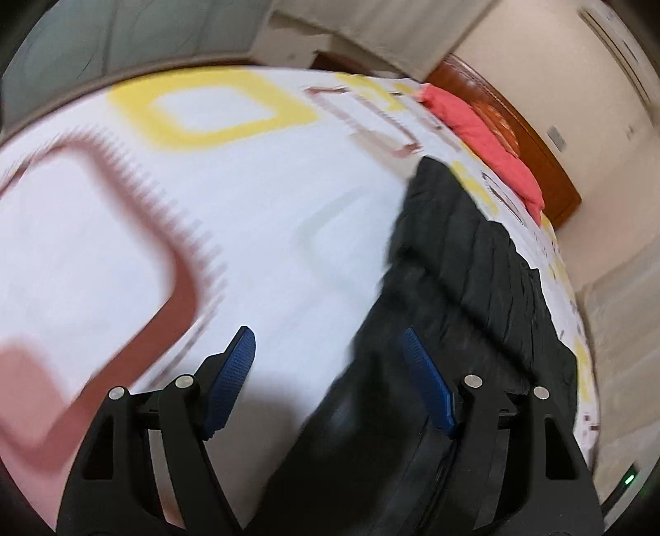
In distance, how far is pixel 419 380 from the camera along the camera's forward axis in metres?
0.087

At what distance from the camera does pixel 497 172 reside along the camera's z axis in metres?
0.939

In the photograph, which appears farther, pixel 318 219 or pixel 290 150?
pixel 290 150

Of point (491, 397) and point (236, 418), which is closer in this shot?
point (491, 397)

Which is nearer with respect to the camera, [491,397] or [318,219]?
[491,397]

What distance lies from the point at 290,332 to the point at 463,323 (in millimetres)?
153

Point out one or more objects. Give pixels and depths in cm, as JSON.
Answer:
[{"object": "black puffer jacket", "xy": [465, 289], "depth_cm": 21.0}, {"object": "bed", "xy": [256, 230], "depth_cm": 18.1}]

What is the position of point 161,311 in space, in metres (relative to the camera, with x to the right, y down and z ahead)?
(-0.097, 0.025, 0.123)

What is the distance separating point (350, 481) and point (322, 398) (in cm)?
5.8

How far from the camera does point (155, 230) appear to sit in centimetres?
14.1

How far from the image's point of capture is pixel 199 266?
0.147 m

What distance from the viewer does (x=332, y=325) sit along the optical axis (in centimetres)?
17.1

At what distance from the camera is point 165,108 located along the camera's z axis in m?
0.198

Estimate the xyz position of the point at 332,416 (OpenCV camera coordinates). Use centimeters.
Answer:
(0.1, 8.6, 12.9)

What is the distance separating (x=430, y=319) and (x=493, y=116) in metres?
1.335

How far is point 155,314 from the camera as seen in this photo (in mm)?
120

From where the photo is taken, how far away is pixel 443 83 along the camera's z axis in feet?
3.793

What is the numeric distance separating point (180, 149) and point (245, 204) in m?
0.088
